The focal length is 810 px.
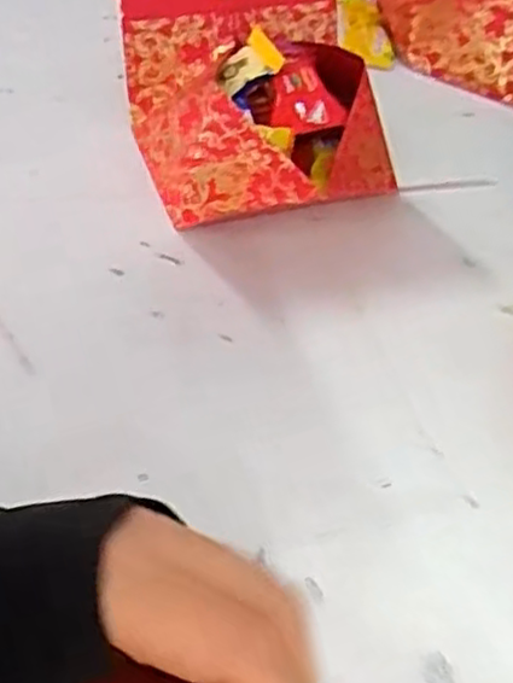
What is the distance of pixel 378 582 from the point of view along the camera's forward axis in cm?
33.2

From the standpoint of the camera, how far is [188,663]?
18.9 cm

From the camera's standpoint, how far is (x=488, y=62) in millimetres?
507

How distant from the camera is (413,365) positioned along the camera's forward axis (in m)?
0.39

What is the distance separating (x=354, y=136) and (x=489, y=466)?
0.17 meters

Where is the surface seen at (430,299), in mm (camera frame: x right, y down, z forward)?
(81, -21, 417)

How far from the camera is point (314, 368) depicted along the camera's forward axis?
374 millimetres

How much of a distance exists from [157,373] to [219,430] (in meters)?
0.04

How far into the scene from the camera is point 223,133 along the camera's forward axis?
0.39m

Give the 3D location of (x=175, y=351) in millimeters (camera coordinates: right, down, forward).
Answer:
(-38, 4, 365)

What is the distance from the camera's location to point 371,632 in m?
0.32

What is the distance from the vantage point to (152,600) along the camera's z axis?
7.54 inches

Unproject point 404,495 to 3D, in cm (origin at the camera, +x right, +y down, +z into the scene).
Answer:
(5.7, 6.2, 35.5)

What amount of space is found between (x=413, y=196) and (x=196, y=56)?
13.9cm

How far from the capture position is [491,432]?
1.254ft

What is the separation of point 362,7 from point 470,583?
36.2 cm
